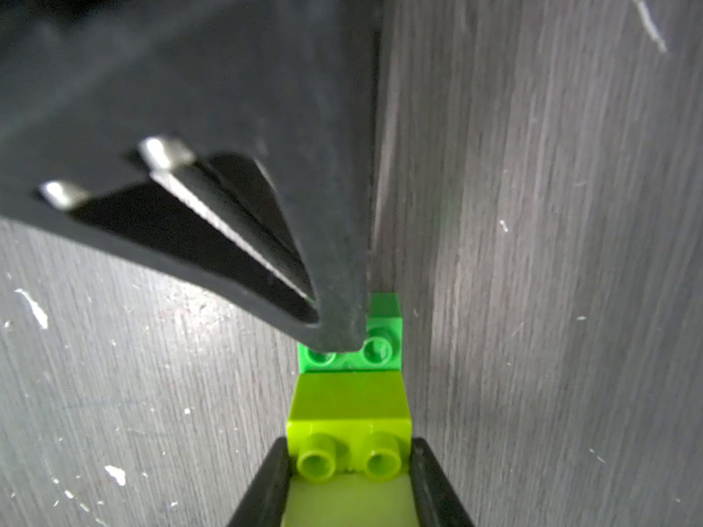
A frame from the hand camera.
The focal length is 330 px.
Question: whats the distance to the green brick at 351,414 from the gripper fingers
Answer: 1.8 cm.

